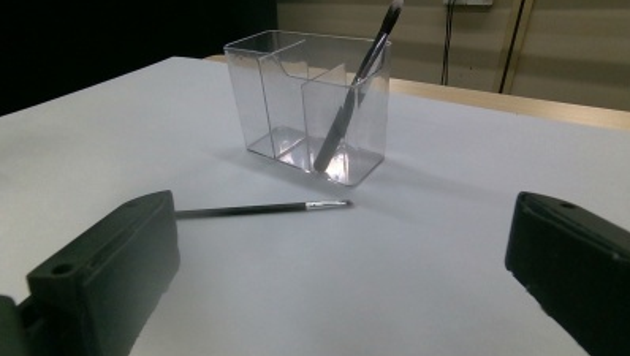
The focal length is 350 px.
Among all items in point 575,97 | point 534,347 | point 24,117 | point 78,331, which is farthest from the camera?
point 575,97

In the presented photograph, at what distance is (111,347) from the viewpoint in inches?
2.35

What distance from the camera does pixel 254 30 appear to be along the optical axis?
4.211ft

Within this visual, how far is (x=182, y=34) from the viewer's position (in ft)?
3.439

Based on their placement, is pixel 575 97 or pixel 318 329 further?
pixel 575 97

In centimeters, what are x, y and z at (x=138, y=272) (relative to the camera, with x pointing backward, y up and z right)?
(-6.6, -1.9, -3.5)

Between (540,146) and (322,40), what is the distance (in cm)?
21.3

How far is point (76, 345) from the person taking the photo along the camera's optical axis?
5.4 cm

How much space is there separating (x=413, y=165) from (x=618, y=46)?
126.6 centimetres

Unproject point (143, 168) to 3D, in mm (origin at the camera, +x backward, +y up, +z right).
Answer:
(-326, 9, -165)

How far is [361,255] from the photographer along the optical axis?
0.719ft

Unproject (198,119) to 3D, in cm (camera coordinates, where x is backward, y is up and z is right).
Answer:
(-40.8, 7.0, -13.9)

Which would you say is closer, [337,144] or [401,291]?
[401,291]

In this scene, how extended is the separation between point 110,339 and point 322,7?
1702 millimetres

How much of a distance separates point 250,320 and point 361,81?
6.50 inches

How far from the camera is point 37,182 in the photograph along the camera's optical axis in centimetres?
32.1

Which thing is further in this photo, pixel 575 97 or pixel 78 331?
pixel 575 97

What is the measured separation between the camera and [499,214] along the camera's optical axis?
24.0cm

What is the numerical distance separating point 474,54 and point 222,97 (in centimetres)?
121.5

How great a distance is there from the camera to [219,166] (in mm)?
319

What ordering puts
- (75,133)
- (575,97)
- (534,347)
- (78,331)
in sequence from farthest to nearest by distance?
1. (575,97)
2. (75,133)
3. (534,347)
4. (78,331)

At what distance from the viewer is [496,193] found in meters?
0.258

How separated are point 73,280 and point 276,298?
15.6 centimetres
